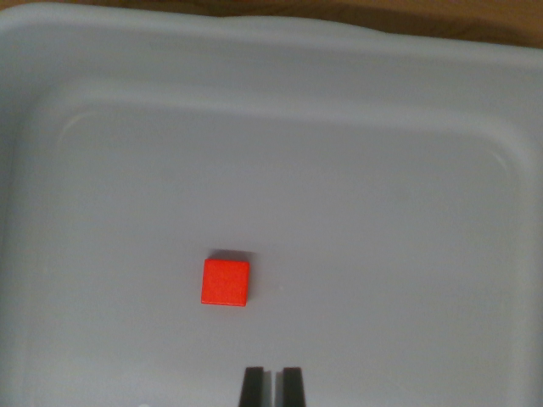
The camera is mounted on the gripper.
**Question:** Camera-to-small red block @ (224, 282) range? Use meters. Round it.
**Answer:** 0.51 m

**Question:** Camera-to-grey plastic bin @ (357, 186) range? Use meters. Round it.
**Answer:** 0.54 m

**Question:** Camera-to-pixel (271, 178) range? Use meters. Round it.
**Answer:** 0.54 m

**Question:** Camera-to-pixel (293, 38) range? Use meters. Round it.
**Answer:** 0.44 m

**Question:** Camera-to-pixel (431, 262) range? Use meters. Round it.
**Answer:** 0.54 m

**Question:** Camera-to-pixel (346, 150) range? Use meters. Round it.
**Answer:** 0.54 m

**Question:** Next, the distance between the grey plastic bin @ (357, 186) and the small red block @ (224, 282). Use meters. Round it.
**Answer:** 0.17 m

